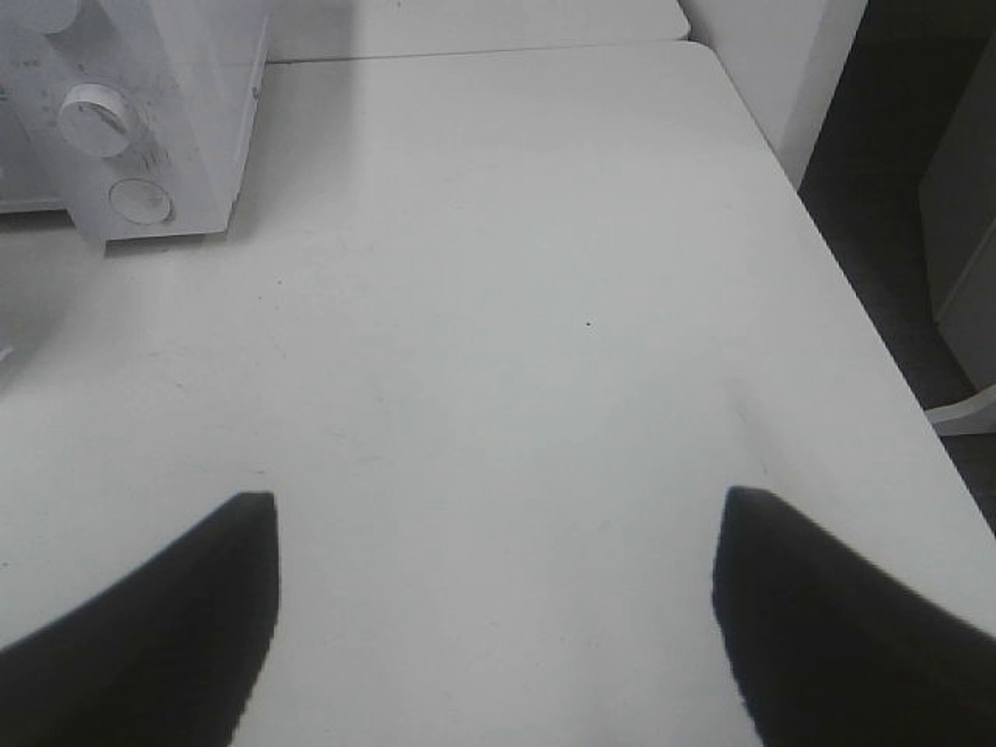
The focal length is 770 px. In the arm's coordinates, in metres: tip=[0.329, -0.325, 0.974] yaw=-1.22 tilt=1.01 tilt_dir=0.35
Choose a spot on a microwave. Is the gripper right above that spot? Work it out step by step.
Microwave: pixel (173, 92)
Going straight down, the gripper lands: below the image
Gap right in the image ≈ -0.173 m
Gap up in the image ≈ 0.328 m
Image right, in the arm's axes = (cos(yaw), sin(yaw)) = (cos(-1.22), sin(-1.22)) = (0.344, -0.939)
Image up, in the arm's axes = (-sin(yaw), cos(yaw)) = (0.939, 0.344)
Move = gap right × image right + gap up × image up = -0.173 × (0.344, -0.939) + 0.328 × (0.939, 0.344) = (0.248, 0.275) m
Goal = tip + move = (0.329, -0.325) + (0.248, 0.275) = (0.577, -0.050) m
Length of the move = √(0.248² + 0.275²) = 0.370 m
Lined up (within 0.02 m)? 0.370 ≥ 0.02, so no
